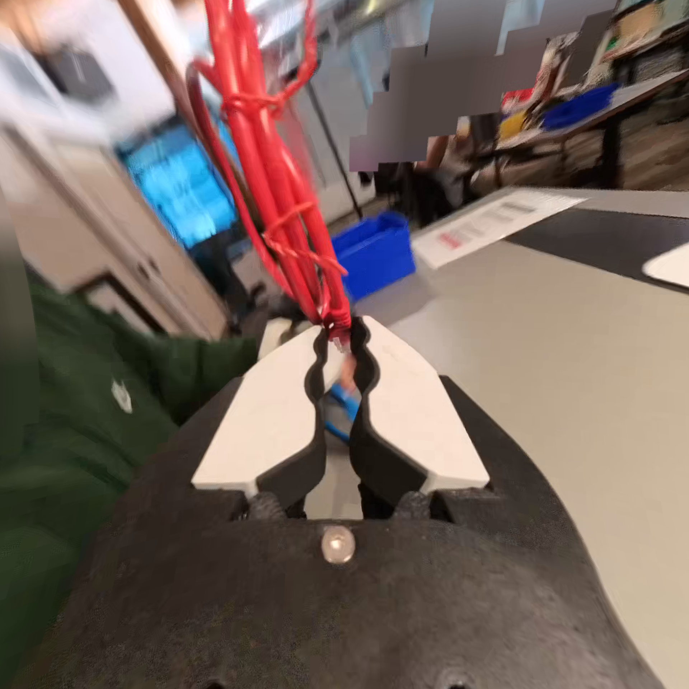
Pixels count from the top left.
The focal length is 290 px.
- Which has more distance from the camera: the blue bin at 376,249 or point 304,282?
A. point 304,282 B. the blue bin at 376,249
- B. the blue bin at 376,249
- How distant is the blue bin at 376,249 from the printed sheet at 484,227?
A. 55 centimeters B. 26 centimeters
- B. 26 centimeters
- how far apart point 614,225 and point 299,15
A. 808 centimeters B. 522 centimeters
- B. 522 centimeters
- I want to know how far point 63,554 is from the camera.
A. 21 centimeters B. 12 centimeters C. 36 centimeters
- A. 21 centimeters
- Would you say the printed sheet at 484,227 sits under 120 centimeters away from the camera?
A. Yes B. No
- A. Yes
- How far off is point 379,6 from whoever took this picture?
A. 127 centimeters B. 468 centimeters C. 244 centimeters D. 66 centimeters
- B. 468 centimeters
